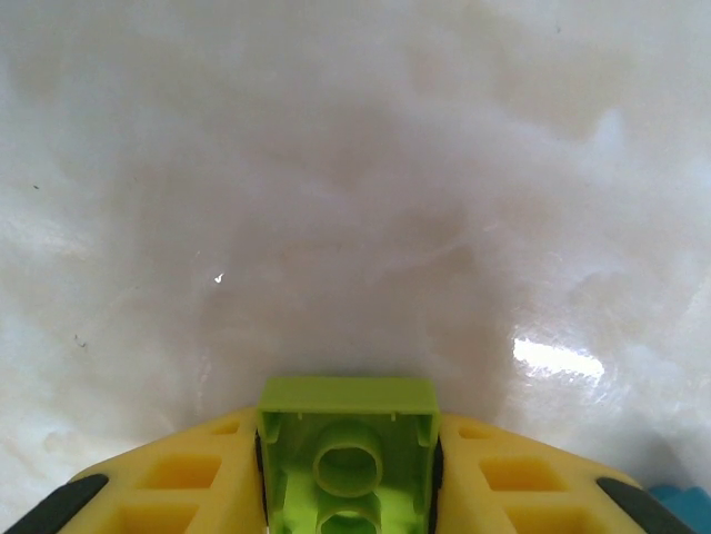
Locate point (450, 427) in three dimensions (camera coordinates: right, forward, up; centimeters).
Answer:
(1.9, 8.1, -2.9)

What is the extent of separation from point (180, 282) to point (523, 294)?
0.063 meters

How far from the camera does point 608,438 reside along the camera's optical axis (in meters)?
0.088

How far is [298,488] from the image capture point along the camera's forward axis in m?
0.082

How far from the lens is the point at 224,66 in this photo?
0.222 feet

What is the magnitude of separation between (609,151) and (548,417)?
0.052 metres

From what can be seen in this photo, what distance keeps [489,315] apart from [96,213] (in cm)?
7.3

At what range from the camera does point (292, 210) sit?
0.075 meters

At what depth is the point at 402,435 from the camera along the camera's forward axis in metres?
0.079

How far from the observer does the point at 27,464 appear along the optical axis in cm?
9.9

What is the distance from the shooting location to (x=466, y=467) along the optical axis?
0.220 feet

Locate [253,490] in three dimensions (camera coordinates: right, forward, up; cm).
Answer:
(-1.3, 6.0, -3.0)

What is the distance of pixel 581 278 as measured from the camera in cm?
7.7

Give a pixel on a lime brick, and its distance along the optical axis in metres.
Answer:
(348, 414), 0.078 metres

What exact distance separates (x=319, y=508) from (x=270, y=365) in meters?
0.028
